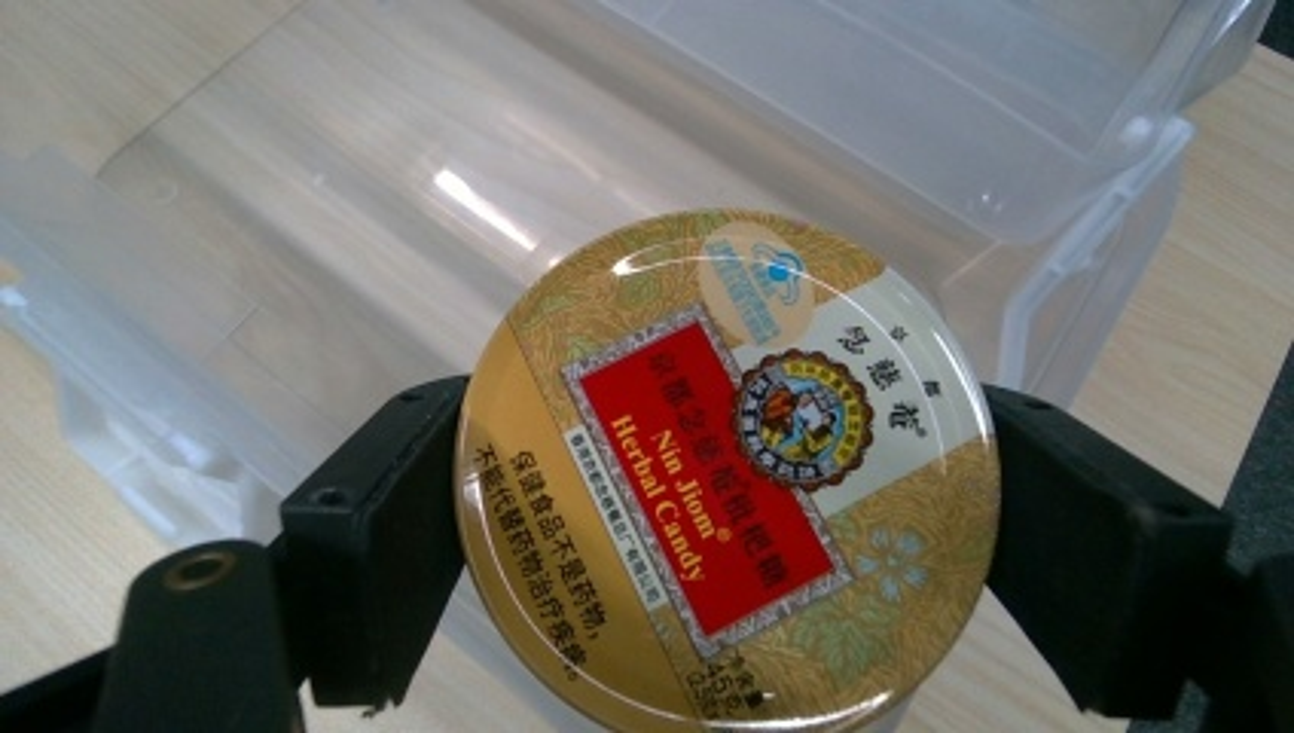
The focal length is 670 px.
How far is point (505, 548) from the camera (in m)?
0.077
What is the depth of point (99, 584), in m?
0.213
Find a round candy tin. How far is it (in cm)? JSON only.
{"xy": [730, 453], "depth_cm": 7.8}
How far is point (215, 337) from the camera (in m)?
0.242
